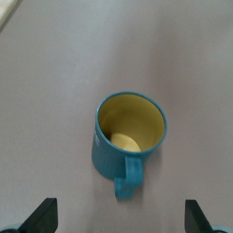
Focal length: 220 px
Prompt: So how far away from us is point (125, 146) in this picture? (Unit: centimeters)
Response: 31.7 centimeters

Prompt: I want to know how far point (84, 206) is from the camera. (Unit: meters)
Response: 0.266 meters

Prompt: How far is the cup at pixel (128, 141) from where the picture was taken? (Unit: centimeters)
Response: 32.3 centimeters

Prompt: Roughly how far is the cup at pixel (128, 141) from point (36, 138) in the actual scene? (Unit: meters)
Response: 0.131 meters

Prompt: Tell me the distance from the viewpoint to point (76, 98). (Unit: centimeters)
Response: 36.5 centimeters

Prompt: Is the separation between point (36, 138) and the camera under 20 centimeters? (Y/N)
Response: N

